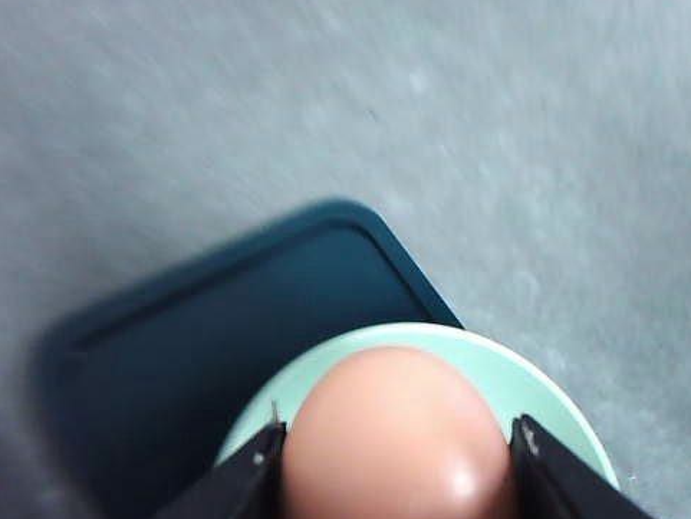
### How far away does point (56, 74) sit from the point where this was shot (millimeters)? Answer in a sentence.
Point (56, 74) sits 349 millimetres from the camera.

### Work out how far the egg at (401, 490) is from the camera's viewpoint. [millimeters] Answer in a sentence.
The photo places the egg at (401, 490) at a depth of 100 millimetres.

### Okay, the green bowl at (539, 398) versus the tray at (198, 355): which one's closer to the camera? Answer in a sentence.
From the camera's viewpoint, the closer of the green bowl at (539, 398) and the tray at (198, 355) is the green bowl.

### Is it the case that point (36, 36) lies farther from the camera than point (331, 301)? Answer yes or no.
Yes.

### Not the pixel distance, the real one: how far is the egg at (401, 490) from the green bowl at (539, 398) (millimeters)? Answer in a sentence.
The real-world distance between the egg at (401, 490) and the green bowl at (539, 398) is approximately 153 millimetres.

### Give the 3D distance separating the tray at (198, 355) and point (56, 74). [millimeters] Answer in a sentence.
Measured in 3D, the distance from the tray at (198, 355) to point (56, 74) is 171 millimetres.

### Tell me the distance from the viewpoint to point (216, 268). [millimeters] Answer in a sentence.
In this image, the depth of point (216, 268) is roughly 302 millimetres.

### Measure how far point (36, 36) and point (216, 268) are from each other. [millimeters] Answer in a sentence.
Point (216, 268) lies at a distance from point (36, 36) of about 165 millimetres.

